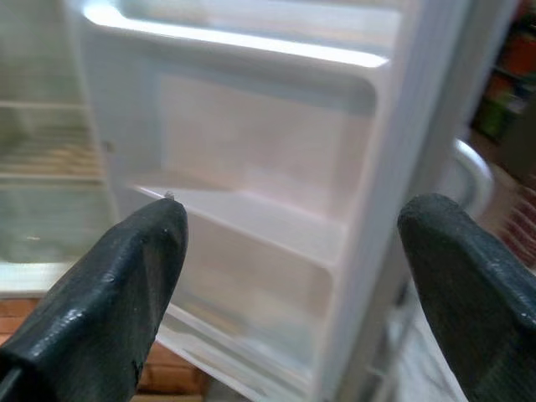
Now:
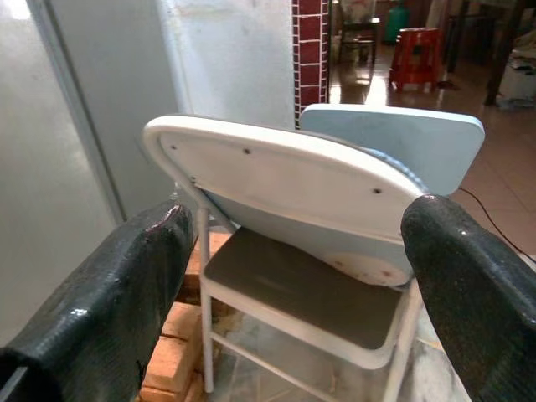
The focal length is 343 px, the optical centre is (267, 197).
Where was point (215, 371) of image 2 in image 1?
hidden
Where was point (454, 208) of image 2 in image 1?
on the gripper
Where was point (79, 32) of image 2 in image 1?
out of view
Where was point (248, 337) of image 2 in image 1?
hidden
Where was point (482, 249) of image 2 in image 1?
on the gripper
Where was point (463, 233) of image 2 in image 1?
on the gripper
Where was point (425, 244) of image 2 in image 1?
on the gripper
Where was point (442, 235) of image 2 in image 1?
on the gripper
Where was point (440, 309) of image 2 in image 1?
on the gripper
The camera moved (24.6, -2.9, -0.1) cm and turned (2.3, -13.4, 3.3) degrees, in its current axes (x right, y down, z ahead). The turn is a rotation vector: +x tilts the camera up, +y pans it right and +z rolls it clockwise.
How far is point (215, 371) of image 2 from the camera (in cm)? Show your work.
In image 1: hidden, so can't triangulate
Estimated depth: about 94.0 cm
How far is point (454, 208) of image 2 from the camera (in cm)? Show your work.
In image 1: it moves with the camera, so can't triangulate
Estimated depth: about 8.9 cm
